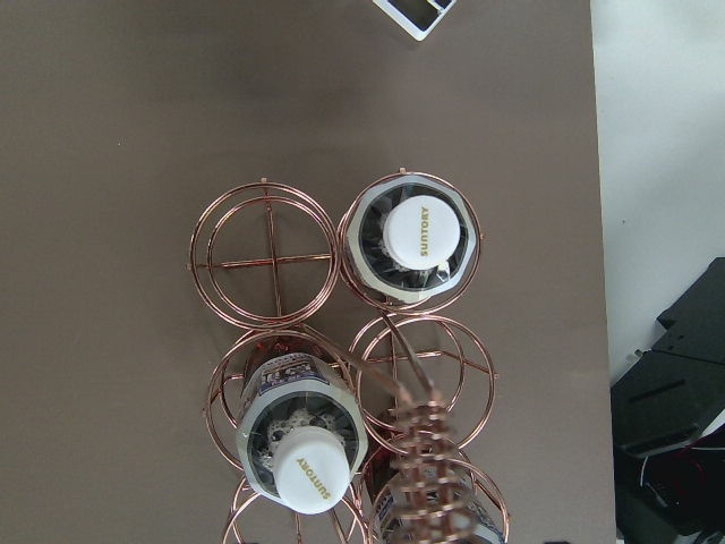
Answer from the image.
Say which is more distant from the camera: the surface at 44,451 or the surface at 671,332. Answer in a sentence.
Ranking the surface at 44,451 and the surface at 671,332 by depth, the farther comes out as the surface at 671,332.
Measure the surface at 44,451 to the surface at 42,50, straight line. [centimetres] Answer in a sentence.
The segment joining the surface at 44,451 and the surface at 42,50 has a length of 30.6 centimetres.
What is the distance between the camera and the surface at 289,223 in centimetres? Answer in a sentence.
Along the camera's viewing axis, the surface at 289,223 is 42.3 centimetres out.
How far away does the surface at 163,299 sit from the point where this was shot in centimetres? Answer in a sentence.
The z-distance from the camera to the surface at 163,299 is 41.0 centimetres.
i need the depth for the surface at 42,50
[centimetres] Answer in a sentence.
The surface at 42,50 sits 40.0 centimetres from the camera.
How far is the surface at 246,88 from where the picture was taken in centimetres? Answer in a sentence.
The distance from the camera to the surface at 246,88 is 41.9 centimetres.
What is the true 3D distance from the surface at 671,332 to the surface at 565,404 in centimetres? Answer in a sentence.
Taking depth into account, the surface at 671,332 and the surface at 565,404 are 17.0 centimetres apart.
